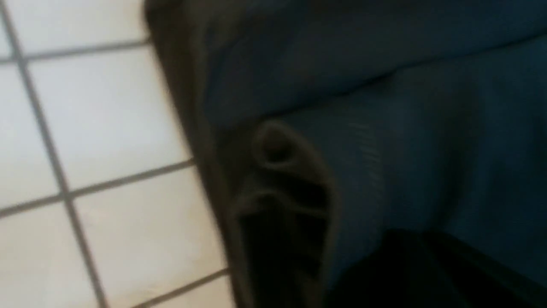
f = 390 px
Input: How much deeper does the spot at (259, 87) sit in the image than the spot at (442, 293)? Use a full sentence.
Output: From the camera, the spot at (259, 87) is more distant than the spot at (442, 293) by 32 millimetres.
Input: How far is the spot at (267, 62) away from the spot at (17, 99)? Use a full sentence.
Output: The straight-line distance between the spot at (267, 62) and the spot at (17, 99) is 66 millimetres.
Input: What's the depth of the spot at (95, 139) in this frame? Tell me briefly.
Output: The depth at the spot at (95, 139) is 102 millimetres.
